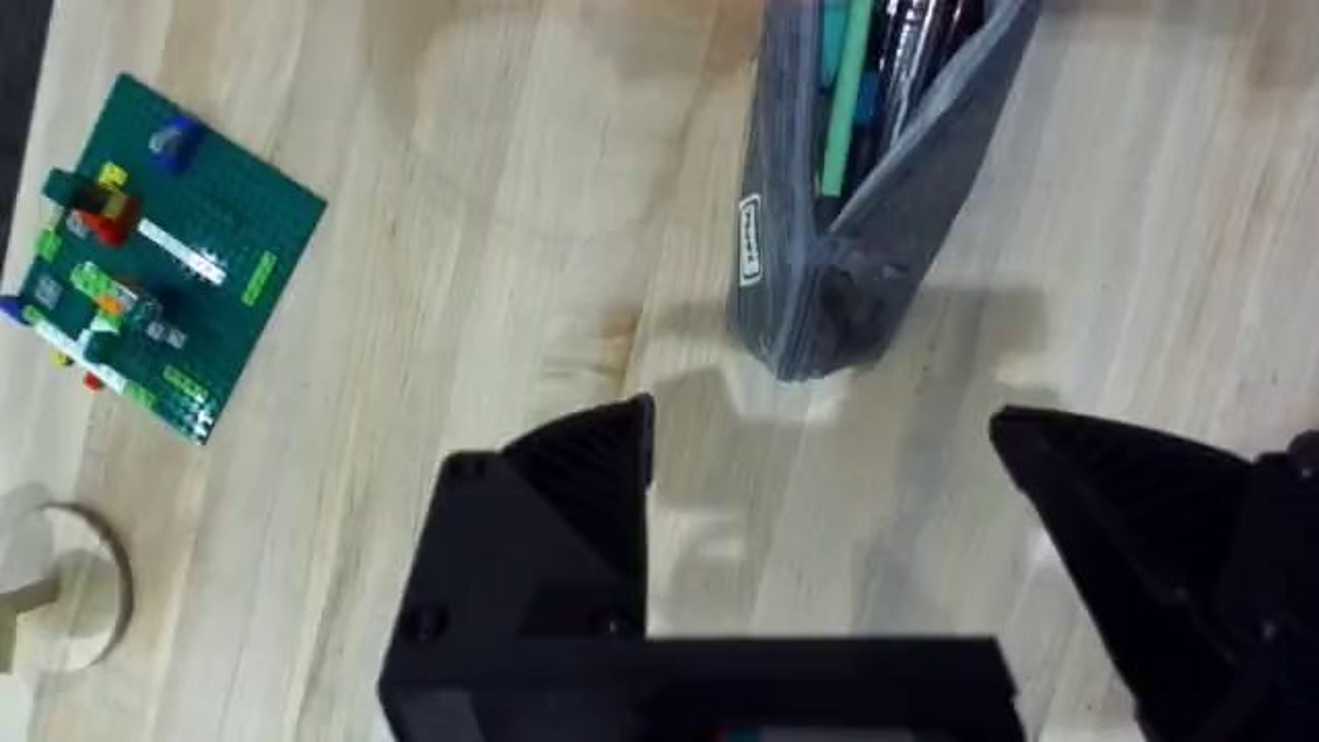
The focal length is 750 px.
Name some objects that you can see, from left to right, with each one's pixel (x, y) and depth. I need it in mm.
red lego brick: [114, 231]; 437 mm
blue lego brick: [174, 145]; 423 mm
green lego baseplate: [227, 205]; 430 mm
dark gray pencil case: [808, 297]; 277 mm
green pen: [833, 172]; 322 mm
black pen: [922, 27]; 319 mm

